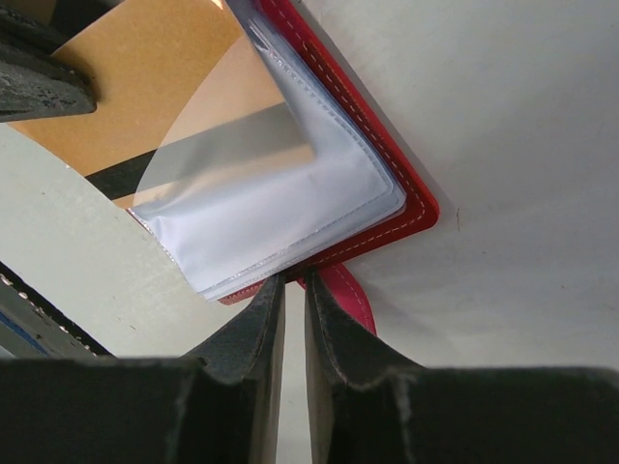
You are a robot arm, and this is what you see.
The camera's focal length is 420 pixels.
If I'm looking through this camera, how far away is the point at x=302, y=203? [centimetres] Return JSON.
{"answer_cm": 11.9}

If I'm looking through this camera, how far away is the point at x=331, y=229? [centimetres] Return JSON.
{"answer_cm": 11.9}

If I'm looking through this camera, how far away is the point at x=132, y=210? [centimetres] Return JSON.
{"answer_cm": 14.4}

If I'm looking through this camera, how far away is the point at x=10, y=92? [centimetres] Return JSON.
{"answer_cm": 9.9}

